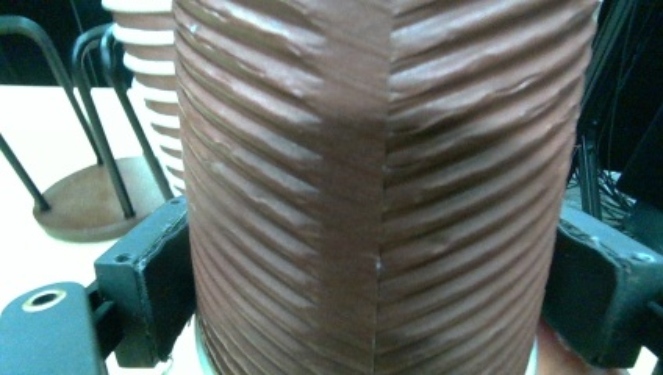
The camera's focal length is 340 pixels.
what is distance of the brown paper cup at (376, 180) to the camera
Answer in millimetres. 43 mm
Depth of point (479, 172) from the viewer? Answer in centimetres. 4.6 cm
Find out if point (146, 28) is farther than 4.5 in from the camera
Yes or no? yes
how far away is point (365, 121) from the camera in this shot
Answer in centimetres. 4.0 cm
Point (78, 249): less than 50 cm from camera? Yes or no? yes
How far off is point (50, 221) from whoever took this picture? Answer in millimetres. 236 mm
